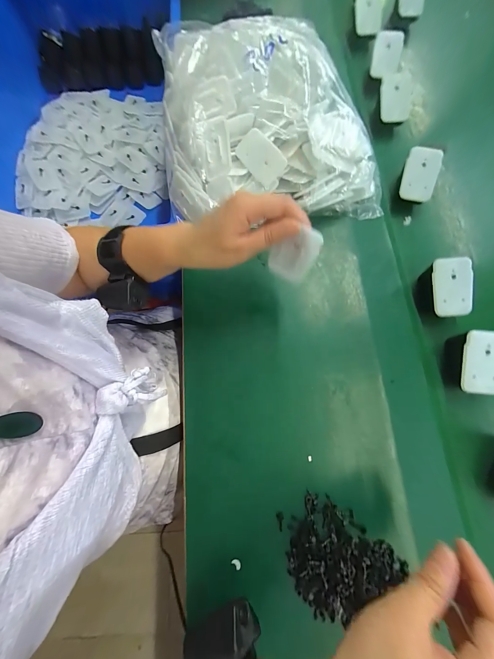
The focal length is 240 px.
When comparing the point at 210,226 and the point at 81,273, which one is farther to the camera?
the point at 81,273

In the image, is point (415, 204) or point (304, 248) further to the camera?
point (415, 204)

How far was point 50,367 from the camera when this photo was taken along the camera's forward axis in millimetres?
183

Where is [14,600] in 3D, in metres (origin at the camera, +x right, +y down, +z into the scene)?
(-0.135, 0.158, 0.137)

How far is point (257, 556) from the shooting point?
0.26 metres

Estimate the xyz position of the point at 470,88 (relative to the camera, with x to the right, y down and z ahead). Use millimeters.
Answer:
(565, -609, 596)

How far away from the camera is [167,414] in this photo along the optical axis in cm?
31.2

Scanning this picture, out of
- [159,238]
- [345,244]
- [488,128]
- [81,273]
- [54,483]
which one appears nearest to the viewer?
[54,483]

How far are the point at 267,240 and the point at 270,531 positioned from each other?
1.018 feet

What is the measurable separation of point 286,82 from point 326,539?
0.56 metres

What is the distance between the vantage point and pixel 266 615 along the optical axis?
0.24 metres

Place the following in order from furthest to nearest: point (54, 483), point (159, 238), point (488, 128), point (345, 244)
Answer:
1. point (488, 128)
2. point (345, 244)
3. point (159, 238)
4. point (54, 483)

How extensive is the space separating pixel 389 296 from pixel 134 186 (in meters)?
0.53

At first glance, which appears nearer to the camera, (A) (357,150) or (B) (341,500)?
(B) (341,500)

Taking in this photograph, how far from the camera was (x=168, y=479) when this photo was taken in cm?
32.2

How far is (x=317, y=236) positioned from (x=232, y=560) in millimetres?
345

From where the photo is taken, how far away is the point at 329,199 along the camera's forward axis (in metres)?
0.31

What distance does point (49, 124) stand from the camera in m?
0.49

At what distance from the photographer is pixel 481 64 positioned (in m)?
0.54

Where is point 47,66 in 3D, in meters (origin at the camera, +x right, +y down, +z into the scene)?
(-0.447, -0.590, 0.529)

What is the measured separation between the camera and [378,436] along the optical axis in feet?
0.88

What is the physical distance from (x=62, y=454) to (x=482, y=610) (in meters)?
0.30
